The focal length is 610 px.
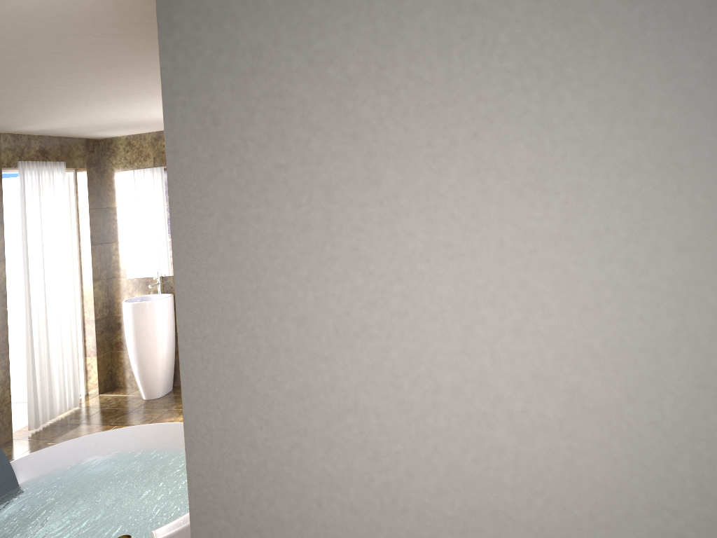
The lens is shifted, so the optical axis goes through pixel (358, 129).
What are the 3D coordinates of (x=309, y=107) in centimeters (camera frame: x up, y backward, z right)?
(6, -153, -12)

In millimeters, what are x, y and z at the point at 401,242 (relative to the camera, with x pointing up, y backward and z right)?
(-267, -1440, 102)

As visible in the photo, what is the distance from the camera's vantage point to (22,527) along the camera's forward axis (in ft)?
10.9

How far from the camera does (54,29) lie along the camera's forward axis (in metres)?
2.42

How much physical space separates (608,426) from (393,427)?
1.56 ft

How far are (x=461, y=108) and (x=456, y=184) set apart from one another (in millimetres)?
177

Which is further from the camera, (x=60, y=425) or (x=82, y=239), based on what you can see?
(x=82, y=239)

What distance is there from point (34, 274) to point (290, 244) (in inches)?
183

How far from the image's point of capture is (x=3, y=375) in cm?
487

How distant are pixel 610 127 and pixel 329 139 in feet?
2.14

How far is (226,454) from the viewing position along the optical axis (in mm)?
1533

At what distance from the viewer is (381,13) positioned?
1.49 m

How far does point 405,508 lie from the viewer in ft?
4.59

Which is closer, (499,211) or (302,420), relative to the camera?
(499,211)

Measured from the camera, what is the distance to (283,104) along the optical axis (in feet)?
5.08

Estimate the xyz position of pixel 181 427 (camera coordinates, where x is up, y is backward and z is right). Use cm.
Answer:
(-211, -429, -125)

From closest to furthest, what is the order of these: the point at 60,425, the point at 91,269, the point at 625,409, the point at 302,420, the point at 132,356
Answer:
the point at 625,409 → the point at 302,420 → the point at 60,425 → the point at 132,356 → the point at 91,269

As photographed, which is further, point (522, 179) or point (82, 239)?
point (82, 239)

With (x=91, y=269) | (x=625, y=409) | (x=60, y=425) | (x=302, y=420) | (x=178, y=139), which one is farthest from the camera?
(x=91, y=269)

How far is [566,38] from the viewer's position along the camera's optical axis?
1.36 meters

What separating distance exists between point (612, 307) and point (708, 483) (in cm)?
38

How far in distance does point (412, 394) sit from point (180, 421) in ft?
13.9

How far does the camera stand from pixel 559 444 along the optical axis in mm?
1315
